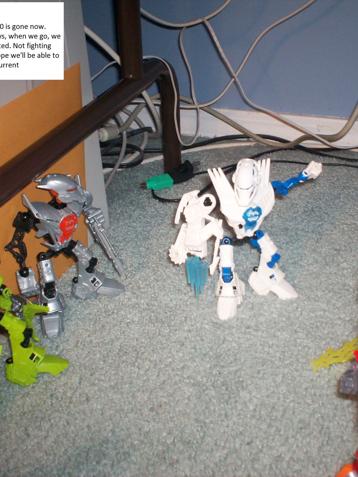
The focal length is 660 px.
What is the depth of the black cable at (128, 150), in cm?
99.0
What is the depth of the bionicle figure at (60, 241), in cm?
64.4
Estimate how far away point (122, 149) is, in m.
0.918
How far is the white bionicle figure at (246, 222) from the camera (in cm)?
67.0
